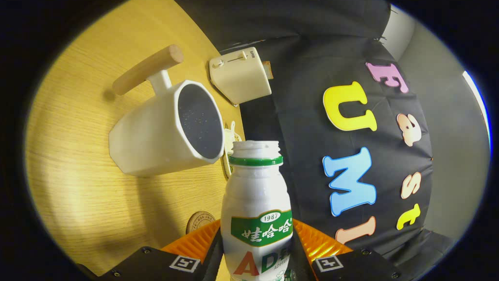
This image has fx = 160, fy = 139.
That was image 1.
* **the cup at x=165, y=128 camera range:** 0.089 m
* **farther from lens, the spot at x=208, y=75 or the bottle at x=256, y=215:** The spot at x=208, y=75
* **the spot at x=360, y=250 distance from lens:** 0.055 m
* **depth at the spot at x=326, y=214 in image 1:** 0.626 m
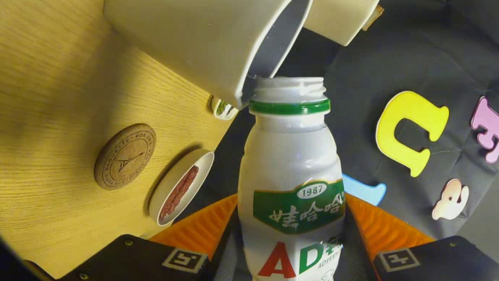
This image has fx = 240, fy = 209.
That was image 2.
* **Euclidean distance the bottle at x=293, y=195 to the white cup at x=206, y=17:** 0.090 m
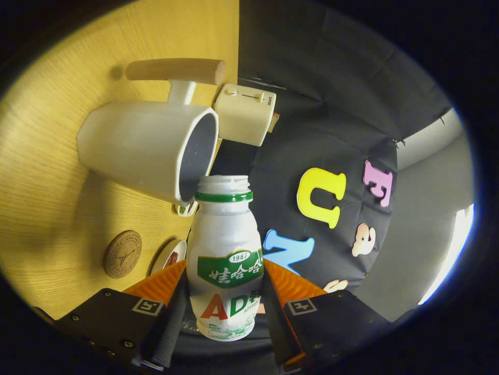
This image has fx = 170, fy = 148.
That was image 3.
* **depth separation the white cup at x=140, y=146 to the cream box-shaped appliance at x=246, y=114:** 0.313 m
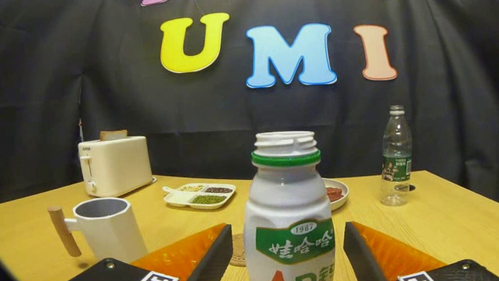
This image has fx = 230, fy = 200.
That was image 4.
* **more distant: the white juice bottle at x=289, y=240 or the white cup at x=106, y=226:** The white cup
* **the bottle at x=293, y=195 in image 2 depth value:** 0.098 m
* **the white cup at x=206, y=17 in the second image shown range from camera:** 0.078 m
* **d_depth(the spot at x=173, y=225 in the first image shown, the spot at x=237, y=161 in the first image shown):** 0.050 m
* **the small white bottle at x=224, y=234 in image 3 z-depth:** 0.094 m
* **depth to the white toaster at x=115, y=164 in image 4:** 0.507 m
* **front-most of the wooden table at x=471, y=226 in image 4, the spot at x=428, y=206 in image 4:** The wooden table at x=471, y=226 in image 4
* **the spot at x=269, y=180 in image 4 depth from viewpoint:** 0.116 m
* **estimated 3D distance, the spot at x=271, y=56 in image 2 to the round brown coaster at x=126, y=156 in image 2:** 0.172 m
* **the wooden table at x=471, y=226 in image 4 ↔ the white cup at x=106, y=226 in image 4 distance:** 0.468 m
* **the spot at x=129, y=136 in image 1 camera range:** 0.098 m
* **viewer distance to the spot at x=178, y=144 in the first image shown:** 0.090 m
